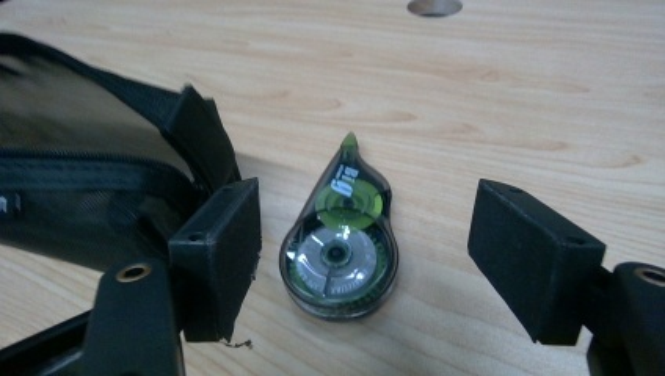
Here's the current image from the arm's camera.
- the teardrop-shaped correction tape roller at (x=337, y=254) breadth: 4.8 centimeters
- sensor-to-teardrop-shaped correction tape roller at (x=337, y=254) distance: 13.9 centimeters
